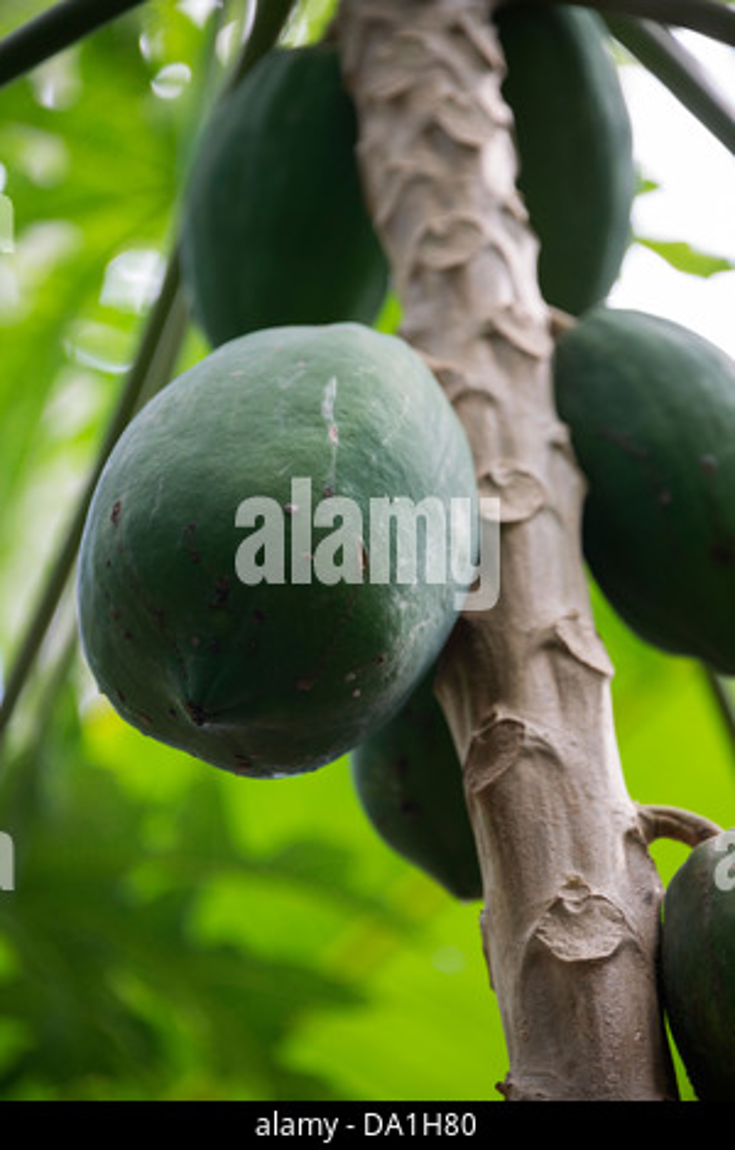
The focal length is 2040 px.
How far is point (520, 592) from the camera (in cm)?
76.3
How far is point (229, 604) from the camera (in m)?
0.672
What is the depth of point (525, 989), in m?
0.671
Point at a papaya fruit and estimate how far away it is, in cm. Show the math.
Pixel: (278, 550)
Opposite edges: (184, 751), (380, 334)
Size in the image = sqrt((380 - 184)**2 + (751 - 334)**2) = 461 px
Actual size ~ 15.5 cm
Depth = focal length * actual size / size in the image = 2040 * 15.5 / 461 = 68.6 cm
